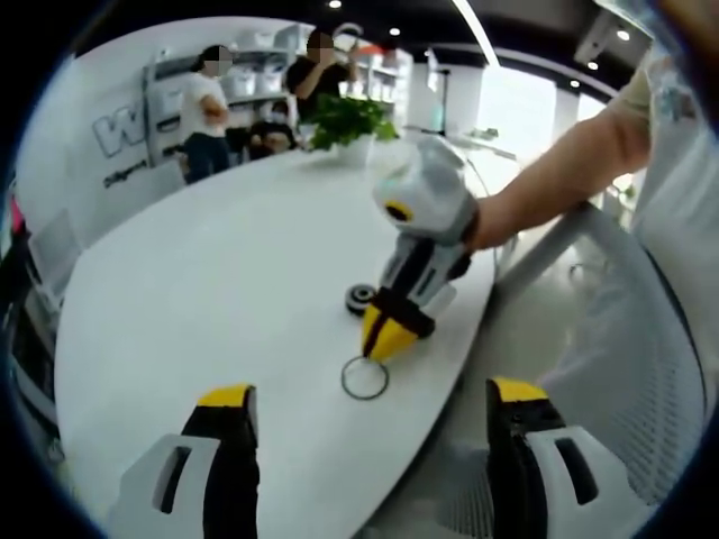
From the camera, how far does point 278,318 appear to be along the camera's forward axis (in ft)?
0.907

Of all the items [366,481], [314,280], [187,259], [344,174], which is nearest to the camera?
[366,481]

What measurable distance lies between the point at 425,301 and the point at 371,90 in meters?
3.634

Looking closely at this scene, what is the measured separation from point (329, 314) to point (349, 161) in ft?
2.442

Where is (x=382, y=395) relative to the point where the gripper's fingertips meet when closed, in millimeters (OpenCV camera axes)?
(11, 53, 90)

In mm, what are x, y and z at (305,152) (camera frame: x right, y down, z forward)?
(-349, -702, 1181)

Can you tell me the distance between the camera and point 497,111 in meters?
2.754

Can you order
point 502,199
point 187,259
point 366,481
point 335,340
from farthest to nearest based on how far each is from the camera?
point 187,259, point 335,340, point 502,199, point 366,481

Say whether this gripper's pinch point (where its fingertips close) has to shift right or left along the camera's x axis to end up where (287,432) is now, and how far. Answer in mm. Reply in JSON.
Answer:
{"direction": "left", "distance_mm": 75}

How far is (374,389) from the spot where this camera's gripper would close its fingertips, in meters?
0.107

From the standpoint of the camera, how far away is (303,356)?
0.236 meters

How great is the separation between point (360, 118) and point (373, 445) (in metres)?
0.862

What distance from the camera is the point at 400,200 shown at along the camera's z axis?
0.180m

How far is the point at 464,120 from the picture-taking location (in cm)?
308.6

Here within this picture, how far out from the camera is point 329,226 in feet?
1.506

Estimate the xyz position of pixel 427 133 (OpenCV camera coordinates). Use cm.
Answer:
(51.1, -122.5, 172.3)

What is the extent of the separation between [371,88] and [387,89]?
0.431 meters

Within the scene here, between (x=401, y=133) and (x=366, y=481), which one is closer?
(x=366, y=481)

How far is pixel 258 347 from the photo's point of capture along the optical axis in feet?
0.793

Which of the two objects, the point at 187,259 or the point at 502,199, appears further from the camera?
the point at 187,259

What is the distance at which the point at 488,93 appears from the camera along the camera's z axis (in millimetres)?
2656

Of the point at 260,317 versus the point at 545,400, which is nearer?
the point at 545,400

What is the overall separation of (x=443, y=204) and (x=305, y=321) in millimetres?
199

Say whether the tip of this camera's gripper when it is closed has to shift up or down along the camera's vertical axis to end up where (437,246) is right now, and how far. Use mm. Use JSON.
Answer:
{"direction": "up", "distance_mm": 86}

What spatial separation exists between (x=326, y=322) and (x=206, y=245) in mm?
341

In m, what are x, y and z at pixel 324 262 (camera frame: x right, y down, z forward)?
(-0.066, -0.023, 0.365)

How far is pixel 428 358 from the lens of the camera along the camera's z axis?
9.30 inches
